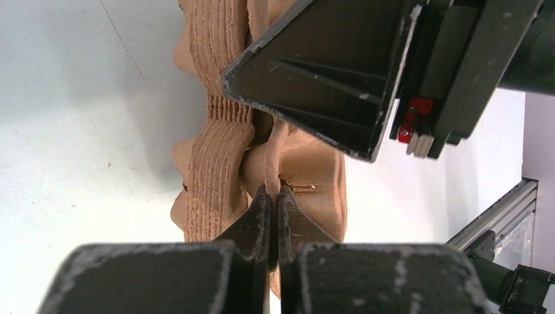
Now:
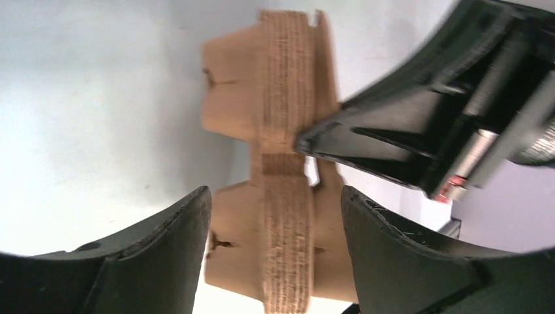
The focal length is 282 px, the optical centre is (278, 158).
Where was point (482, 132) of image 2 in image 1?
out of view
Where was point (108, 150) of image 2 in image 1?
[53, 126]
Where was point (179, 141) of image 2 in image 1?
[138, 110]
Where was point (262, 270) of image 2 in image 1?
hidden
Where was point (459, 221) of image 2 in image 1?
[534, 181]
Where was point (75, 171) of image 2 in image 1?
[17, 153]
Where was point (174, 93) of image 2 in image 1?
[121, 54]
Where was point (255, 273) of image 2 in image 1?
hidden
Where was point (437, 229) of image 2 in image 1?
[504, 193]
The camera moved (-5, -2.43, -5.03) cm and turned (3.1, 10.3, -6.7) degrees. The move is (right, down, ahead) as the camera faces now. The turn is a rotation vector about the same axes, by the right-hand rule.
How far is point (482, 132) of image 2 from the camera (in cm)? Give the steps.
In image 1: out of view, so can't triangulate
Depth by eye ≈ 13.7 cm
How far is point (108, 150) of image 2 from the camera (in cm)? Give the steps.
In image 1: (53, 126)
Lens distortion: small
With the camera's turn undone = (53, 126) rotated by (-3.1, -10.3, 6.7) degrees = (-37, 103)
Parallax in x = -37 - 108 = -145 px
Pixels from centre = -37 - 278 = -315 px
Depth = (focal length * move right - pixels from centre * move ahead) / parallax = (282 * (-5) - (-315) * (-5.03)) / (-145) = (-1410 - 1584.45) / (-145) = -2994.45 / (-145) = 20.7 cm
